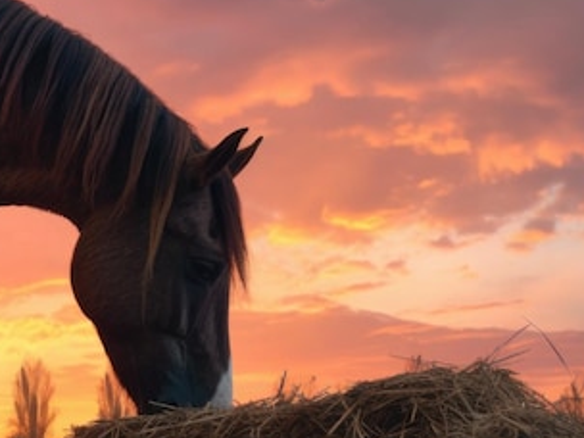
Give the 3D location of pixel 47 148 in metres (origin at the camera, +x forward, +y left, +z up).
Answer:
(4.47, 1.01, 0.29)

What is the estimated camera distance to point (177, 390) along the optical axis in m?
4.25

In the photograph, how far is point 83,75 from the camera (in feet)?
14.7

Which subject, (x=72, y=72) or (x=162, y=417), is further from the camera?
(x=72, y=72)

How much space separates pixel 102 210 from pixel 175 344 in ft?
2.00

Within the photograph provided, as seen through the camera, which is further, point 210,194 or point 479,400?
point 210,194

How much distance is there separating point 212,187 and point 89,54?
2.62 feet

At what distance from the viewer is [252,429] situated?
11.8 ft

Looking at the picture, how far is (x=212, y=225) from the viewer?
4.37 meters

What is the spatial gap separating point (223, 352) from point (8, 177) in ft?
3.84

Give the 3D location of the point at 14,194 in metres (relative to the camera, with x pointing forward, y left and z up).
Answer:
(4.55, 1.17, 0.10)

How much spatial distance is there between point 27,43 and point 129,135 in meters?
0.63

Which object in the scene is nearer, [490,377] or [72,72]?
[490,377]

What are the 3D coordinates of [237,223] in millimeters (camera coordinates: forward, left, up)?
(4402, 219, -19)

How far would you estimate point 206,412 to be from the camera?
3.77m

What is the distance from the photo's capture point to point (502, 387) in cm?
383

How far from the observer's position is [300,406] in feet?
12.0

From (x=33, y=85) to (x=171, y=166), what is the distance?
75 cm

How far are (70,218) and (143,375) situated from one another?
733mm

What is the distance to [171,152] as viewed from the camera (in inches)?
169

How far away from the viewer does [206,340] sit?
4344 mm
